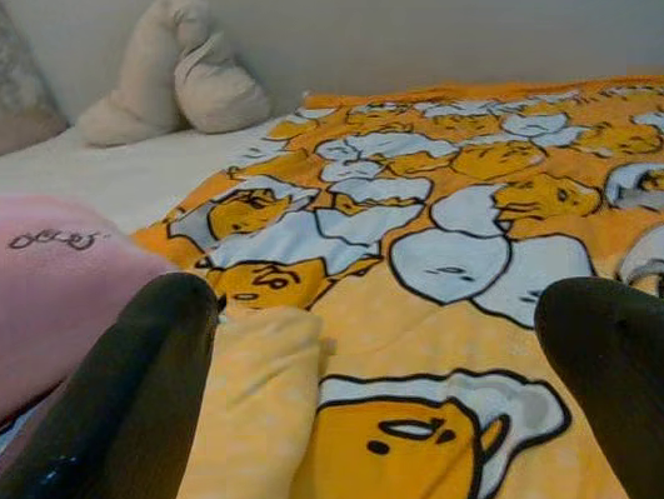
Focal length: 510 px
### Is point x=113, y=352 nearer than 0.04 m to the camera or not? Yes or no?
no

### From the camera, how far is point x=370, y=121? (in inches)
approx. 40.7 in

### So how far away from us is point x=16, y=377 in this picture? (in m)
approx. 0.313 m

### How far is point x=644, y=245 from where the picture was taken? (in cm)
approx. 42.0 cm

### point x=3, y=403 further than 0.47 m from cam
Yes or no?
no

